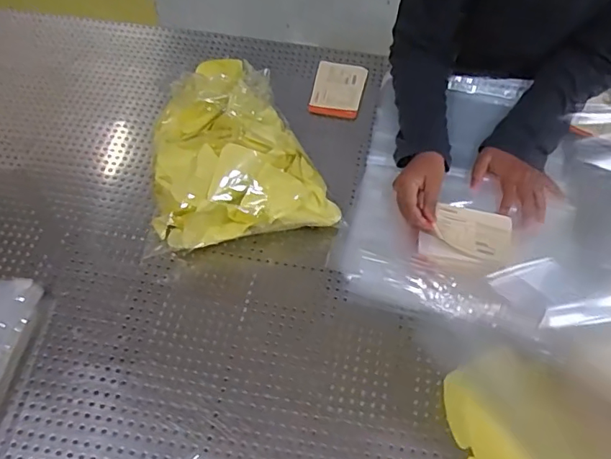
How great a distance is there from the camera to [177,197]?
702 mm

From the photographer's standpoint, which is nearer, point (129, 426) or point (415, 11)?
point (129, 426)

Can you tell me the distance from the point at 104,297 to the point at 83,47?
0.544 meters

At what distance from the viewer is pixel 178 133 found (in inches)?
31.09

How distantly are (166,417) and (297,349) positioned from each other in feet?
0.578

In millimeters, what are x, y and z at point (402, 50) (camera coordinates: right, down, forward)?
(163, -298, 881)

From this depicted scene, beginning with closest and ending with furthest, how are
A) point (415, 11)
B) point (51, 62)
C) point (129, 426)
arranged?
point (129, 426) → point (415, 11) → point (51, 62)

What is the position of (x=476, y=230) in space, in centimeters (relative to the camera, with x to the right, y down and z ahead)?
(24.4, 0.2, 73.6)

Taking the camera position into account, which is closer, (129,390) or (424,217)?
(129,390)

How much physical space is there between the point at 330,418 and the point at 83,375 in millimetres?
302

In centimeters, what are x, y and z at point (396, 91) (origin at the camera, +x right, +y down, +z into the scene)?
(15.4, -23.2, 89.2)

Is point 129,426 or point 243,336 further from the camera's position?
point 243,336

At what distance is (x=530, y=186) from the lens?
30.84 inches

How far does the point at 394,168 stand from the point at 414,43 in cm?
22.3

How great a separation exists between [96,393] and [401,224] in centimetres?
45.1

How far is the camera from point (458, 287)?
0.670 metres

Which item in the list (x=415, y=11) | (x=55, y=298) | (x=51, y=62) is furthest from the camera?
(x=51, y=62)

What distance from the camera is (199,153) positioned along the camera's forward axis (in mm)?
708

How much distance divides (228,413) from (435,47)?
0.658 m

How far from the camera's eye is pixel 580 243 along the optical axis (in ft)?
2.394

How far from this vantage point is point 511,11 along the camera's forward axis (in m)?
0.848

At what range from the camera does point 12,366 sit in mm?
608
